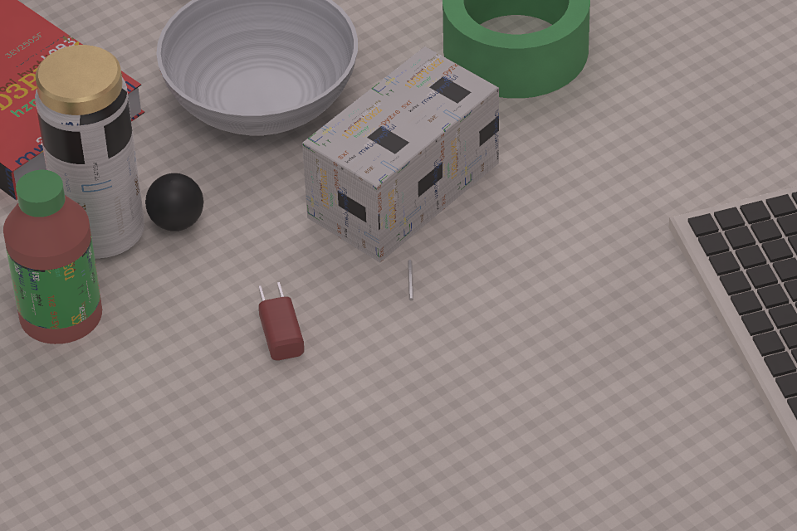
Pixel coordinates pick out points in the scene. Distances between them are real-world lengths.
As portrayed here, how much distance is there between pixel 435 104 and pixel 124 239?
0.755 ft

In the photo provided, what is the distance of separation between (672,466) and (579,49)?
1.219 feet

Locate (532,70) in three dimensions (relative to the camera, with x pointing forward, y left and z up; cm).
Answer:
(196.6, -9.5, 13.9)

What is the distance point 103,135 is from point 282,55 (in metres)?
0.249

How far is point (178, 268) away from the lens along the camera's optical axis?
6.157 ft

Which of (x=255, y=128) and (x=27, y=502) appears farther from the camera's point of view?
(x=255, y=128)

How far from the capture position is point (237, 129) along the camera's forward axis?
192.4 centimetres

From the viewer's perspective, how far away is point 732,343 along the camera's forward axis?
1.811 m

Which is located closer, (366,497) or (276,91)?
(366,497)

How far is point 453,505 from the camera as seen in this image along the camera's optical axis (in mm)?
1728

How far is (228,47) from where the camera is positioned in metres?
2.011

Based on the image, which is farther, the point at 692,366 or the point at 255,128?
the point at 255,128

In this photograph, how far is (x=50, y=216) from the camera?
1766mm

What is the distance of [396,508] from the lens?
172.8 centimetres

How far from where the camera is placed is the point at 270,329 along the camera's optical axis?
5.942 ft

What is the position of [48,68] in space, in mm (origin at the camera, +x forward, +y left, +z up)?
(1796, 227, 128)

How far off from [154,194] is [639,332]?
342mm
